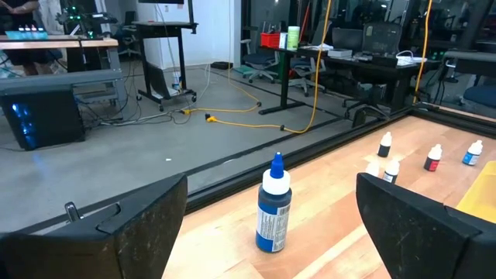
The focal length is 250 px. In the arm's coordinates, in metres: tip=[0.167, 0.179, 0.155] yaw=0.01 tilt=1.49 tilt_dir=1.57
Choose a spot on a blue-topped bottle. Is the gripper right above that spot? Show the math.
Blue-topped bottle: pixel (273, 217)
Where the gripper would land: below the image
Offset right in the image ≈ 0.019 m
Offset up in the image ≈ 0.108 m
Image right, in the arm's axes = (cos(yaw), sin(yaw)) = (cos(0.01), sin(0.01)) = (1.000, 0.010)
Image up, in the arm's axes = (-sin(yaw), cos(yaw)) = (-0.010, 1.000)
Move = offset right * image right + offset up * image up = 0.019 * (1.000, 0.010) + 0.108 * (-0.010, 1.000) = (0.018, 0.108) m
New position = tip + move = (0.167, 0.179) + (0.018, 0.108) = (0.185, 0.287) m
Length of the move = sqrt(0.018^2 + 0.108^2) = 0.109 m
Lined up (within 0.02 m)? 0.109 >= 0.02, so no
